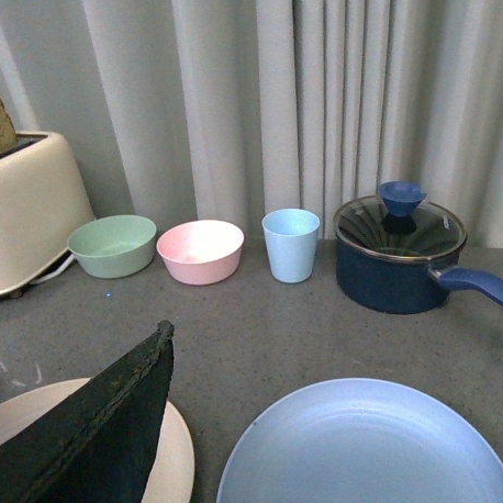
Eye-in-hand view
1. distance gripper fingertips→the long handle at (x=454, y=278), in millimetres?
402 millimetres.
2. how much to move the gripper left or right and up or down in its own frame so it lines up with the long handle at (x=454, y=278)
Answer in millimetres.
Right 143 millimetres, then down 200 millimetres.
